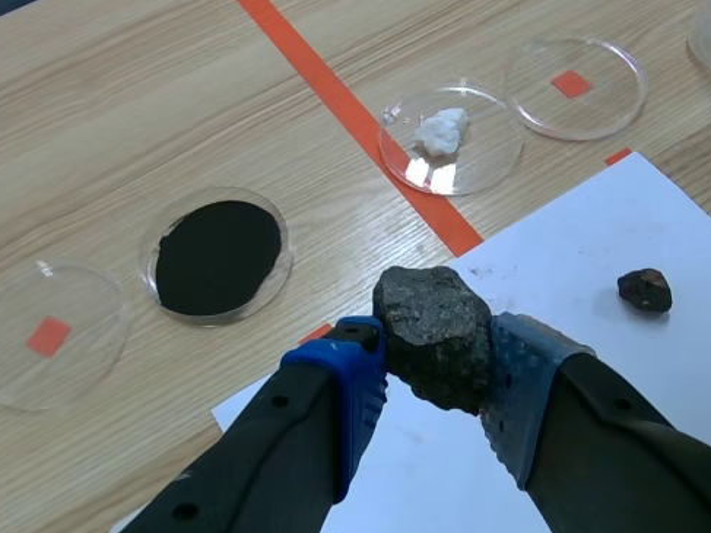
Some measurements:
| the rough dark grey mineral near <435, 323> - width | 2.5 centimetres |
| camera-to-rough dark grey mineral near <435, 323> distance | 14.2 centimetres |
